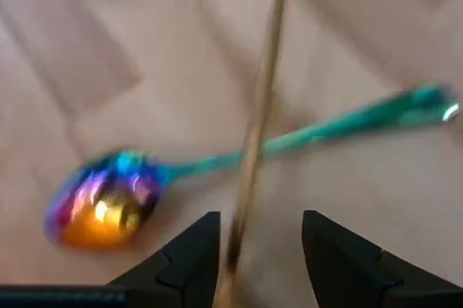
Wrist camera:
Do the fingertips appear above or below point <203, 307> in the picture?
In the picture, the fingertips are above point <203, 307>.
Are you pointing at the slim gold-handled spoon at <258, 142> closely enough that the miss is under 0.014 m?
No
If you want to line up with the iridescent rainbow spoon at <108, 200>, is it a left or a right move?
Left, no doubt.
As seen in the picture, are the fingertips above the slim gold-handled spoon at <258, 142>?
No.
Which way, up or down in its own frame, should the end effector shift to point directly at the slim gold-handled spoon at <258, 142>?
Shift up.
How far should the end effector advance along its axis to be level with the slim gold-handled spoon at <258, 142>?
1.9 cm from the fingertips.
